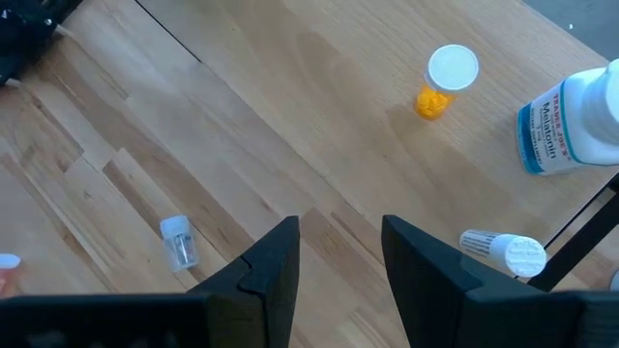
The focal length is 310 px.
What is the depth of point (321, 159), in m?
0.24
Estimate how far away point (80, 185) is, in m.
0.43
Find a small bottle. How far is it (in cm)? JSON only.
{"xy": [452, 72], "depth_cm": 16.9}
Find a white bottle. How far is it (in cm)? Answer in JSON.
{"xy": [568, 121], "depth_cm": 16.1}
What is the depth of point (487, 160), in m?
0.22
